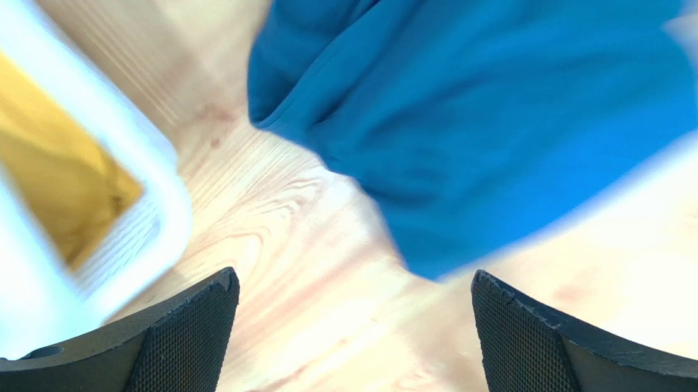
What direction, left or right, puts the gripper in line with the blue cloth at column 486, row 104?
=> right
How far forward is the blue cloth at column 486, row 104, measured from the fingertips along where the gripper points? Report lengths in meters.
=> about 0.13 meters
